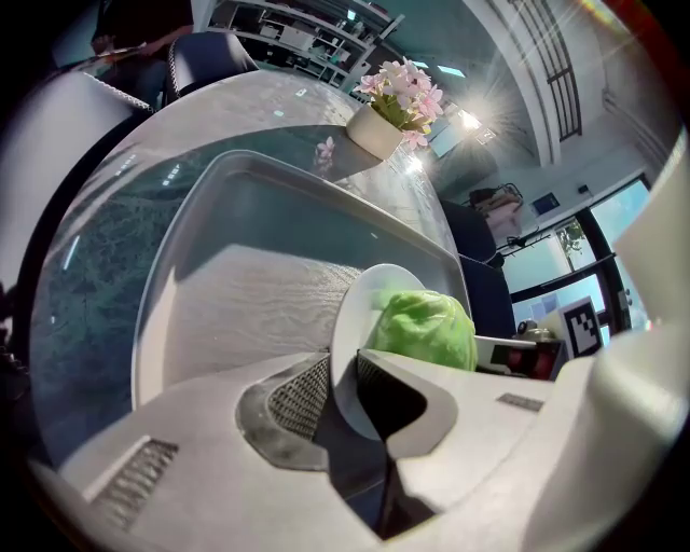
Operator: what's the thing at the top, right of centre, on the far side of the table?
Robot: It's a pale pot of pink flowers.
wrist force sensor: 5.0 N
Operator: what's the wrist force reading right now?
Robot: The wrist force sensor reads 5.0 N.
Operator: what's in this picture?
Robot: A wrist-style camera view of a gripper over a table, with a tray, a white plate and a green cabbage-like item in front of it.
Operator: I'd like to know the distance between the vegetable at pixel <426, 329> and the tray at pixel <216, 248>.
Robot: About 16cm.
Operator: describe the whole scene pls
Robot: A fisheye view looks past gripper jaws at a shiny table holding a light tray, a white plate and a green cabbage-like item. Pink flowers in a pale pot sit toward the far side of the table, with chairs around it. Behind are shelves, a bright light and large windows.
